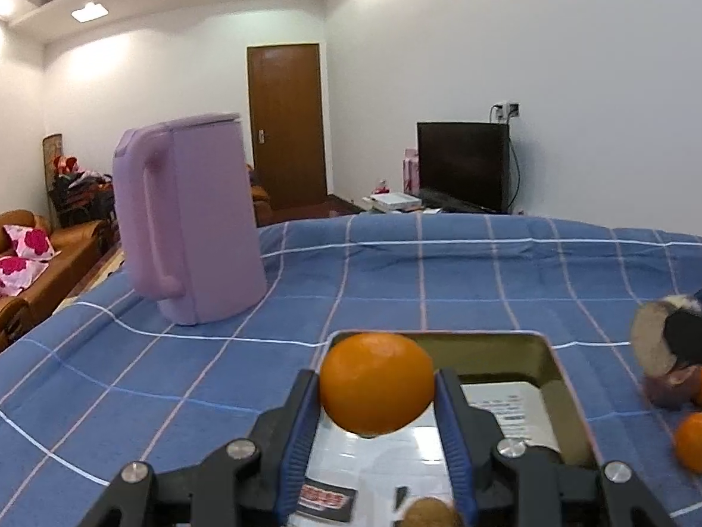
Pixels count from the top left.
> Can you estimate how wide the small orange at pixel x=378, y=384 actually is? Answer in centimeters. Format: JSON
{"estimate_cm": 3.6}
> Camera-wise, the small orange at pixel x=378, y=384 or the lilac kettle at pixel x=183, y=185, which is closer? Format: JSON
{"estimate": "small orange"}
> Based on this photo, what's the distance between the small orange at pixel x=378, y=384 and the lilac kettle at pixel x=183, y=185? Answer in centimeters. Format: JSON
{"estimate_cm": 29.8}
